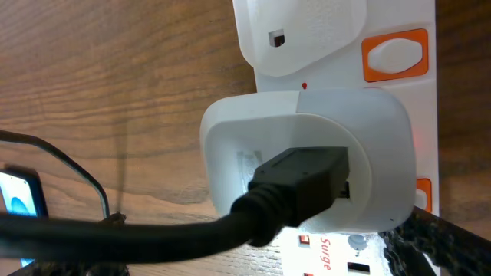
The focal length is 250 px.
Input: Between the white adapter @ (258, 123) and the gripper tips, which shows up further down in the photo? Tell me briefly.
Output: In the photo, the gripper tips appear further down.
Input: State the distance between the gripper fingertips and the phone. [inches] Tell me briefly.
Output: Around 11.3 in, I'd say.
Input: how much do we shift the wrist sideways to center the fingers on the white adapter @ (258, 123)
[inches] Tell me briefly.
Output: Close to 0.2 in to the right.
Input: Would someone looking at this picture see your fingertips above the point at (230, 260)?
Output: Yes.
